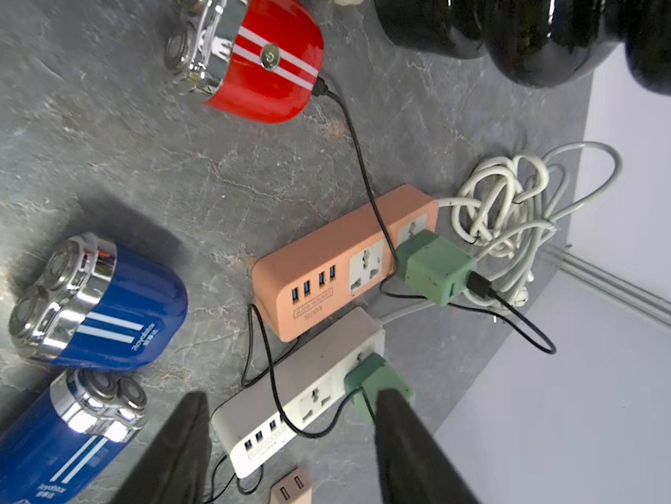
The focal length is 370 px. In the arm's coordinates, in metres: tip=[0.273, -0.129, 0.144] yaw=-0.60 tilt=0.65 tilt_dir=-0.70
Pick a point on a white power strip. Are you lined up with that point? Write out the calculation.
White power strip: at (253, 431)
Spot straight below the gripper: (129, 198)
Error right in the picture ≈ 0.039 m
Error up in the picture ≈ -0.183 m
Picture right, in the arm's axes = (cos(yaw), sin(yaw)) = (cos(-0.60), sin(-0.60)) = (0.825, -0.565)
Picture up, in the arm's axes = (-sin(yaw), cos(yaw)) = (0.565, 0.825)
Move = error right × picture right + error up × picture up = 0.039 × (0.825, -0.565) + (-0.183) × (0.565, 0.825) = (-0.071, -0.173) m
New position = tip + move = (0.273, -0.129) + (-0.071, -0.173) = (0.202, -0.302) m
Distance to move = √((-0.071)² + (-0.173)²) = 0.187 m
Lined up (within 0.02 m)? 0.187 ≥ 0.02, so no
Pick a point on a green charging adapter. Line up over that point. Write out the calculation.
Green charging adapter: at (374, 376)
Spot straight below the gripper: (129, 198)
Error right in the picture ≈ 0.148 m
Error up in the picture ≈ -0.190 m
Picture right, in the arm's axes = (cos(yaw), sin(yaw)) = (cos(-0.60), sin(-0.60)) = (0.825, -0.565)
Picture up, in the arm's axes = (-sin(yaw), cos(yaw)) = (0.565, 0.825)
Move = error right × picture right + error up × picture up = 0.148 × (0.825, -0.565) + (-0.190) × (0.565, 0.825) = (0.015, -0.240) m
New position = tip + move = (0.273, -0.129) + (0.015, -0.240) = (0.288, -0.369) m
Distance to move = √(0.015² + (-0.240)²) = 0.240 m
Lined up before moving (within 0.02 m)? 0.240 ≥ 0.02, so no
